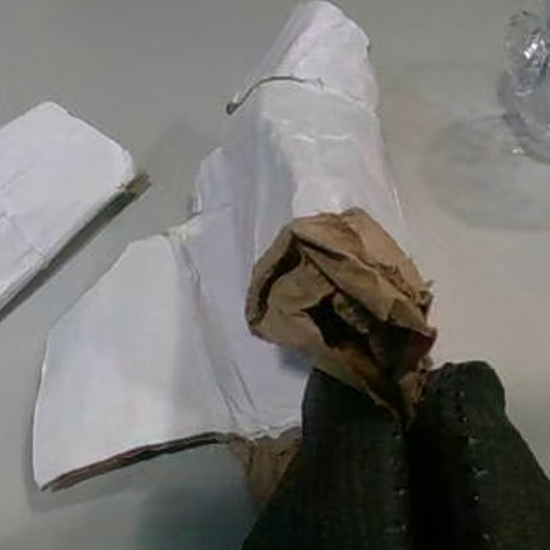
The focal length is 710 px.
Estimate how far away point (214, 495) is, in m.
0.113
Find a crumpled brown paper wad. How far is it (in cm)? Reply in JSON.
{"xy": [342, 293], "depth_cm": 8.1}
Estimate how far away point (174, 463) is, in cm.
11.9
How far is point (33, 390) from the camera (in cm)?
13.0
